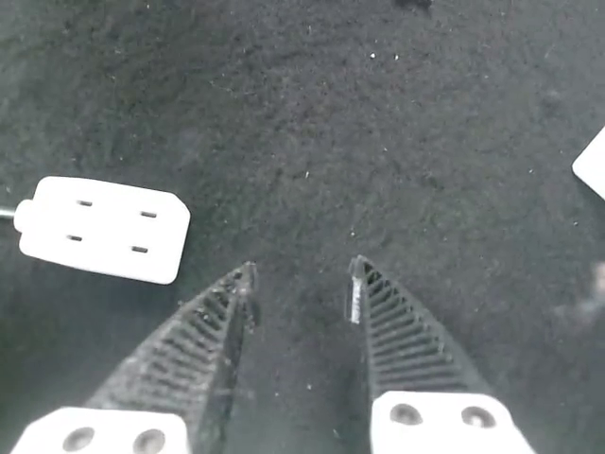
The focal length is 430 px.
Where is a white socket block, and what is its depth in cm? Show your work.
Location: (102, 230)
Edge pixels: (85, 270), (101, 181)
Apparent size = √((101 - 85)² + (270 - 181)²) = 90 px
Real size ≈ 3.0 cm
Distance from the camera = focal length × real size / apparent size = 430 × 3.0 / 90 = 14.3 cm
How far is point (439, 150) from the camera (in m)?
0.17
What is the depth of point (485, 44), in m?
0.19
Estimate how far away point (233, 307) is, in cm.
11.0
